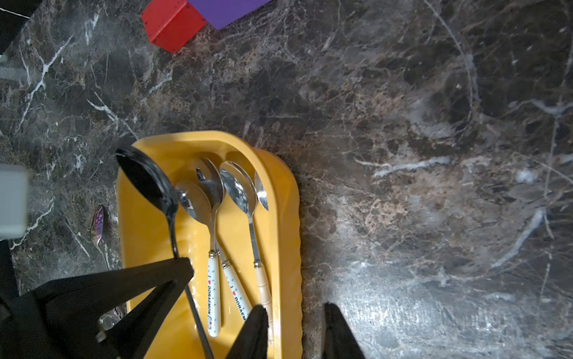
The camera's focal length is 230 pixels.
(1) Estimate the distance that separates pixel column 432, row 11 and pixel column 462, row 335. (Unit: m)
Solution: 0.204 m.
(2) Which sits closer to the camera, pixel column 83, row 335 or pixel column 399, row 32, in this frame?
Solution: Pixel column 83, row 335.
(3) Need depth of pixel column 397, row 55 from the camera. (Unit: m)
Solution: 0.156 m.
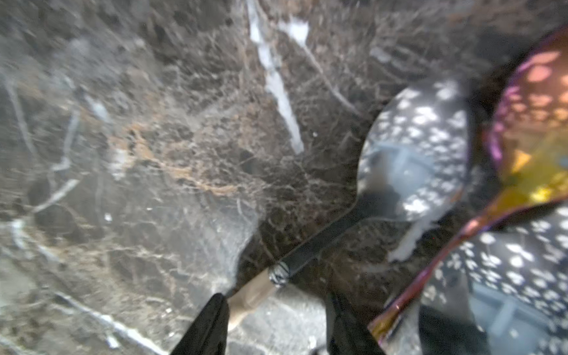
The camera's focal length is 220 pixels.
(4) Estimate the distance that separates pixel column 176, row 77 and pixel column 96, row 33. (Unit: m)
Solution: 0.045 m.
(5) Which sits closer to the camera, pixel column 76, row 299 or pixel column 176, row 77, in this frame?
Solution: Pixel column 176, row 77.
(6) Need depth of pixel column 14, row 114 from the camera. (Unit: m)
Solution: 0.114 m.
